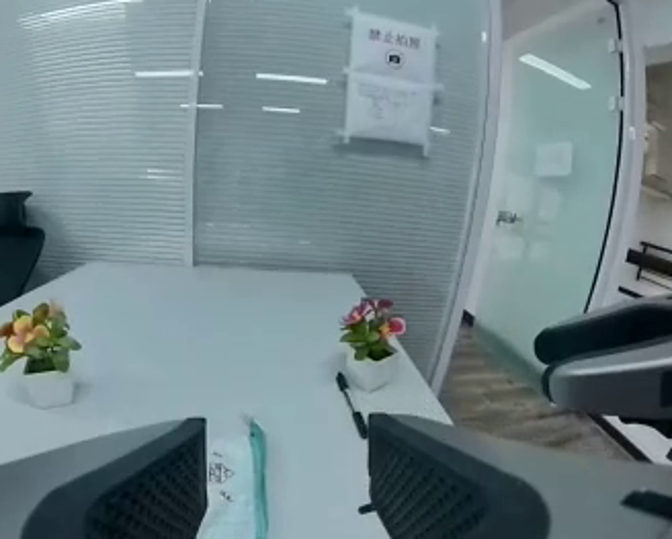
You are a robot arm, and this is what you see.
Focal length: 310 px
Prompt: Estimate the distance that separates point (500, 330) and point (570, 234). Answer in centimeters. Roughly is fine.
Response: 88 centimeters

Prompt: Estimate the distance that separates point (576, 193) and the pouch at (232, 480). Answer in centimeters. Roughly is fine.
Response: 226 centimeters

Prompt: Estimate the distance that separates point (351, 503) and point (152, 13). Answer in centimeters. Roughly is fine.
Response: 144 centimeters

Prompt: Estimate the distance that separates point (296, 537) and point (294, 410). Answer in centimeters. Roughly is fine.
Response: 20 centimeters

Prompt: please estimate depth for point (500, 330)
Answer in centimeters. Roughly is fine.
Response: 227 centimeters

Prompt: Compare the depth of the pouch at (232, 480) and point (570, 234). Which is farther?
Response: Point (570, 234)

